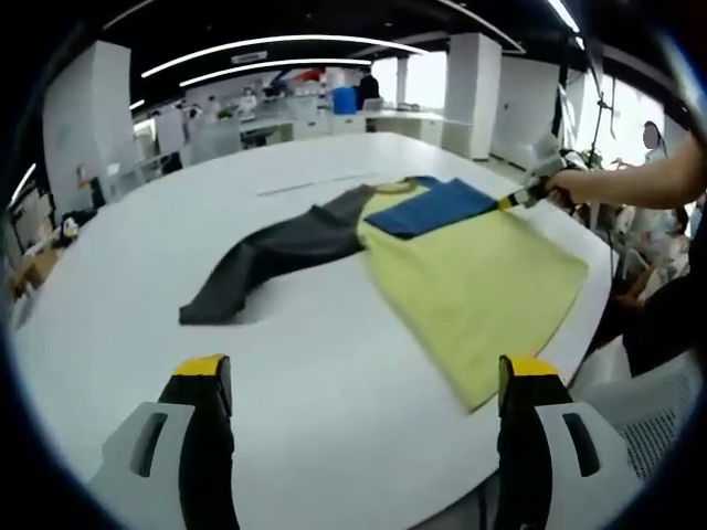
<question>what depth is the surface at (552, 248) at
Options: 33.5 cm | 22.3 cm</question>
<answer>33.5 cm</answer>
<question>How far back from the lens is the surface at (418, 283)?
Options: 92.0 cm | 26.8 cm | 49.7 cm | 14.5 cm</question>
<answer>26.8 cm</answer>
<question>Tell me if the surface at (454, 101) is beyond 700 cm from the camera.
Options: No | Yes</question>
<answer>No</answer>
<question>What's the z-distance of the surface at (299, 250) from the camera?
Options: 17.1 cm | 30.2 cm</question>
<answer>30.2 cm</answer>
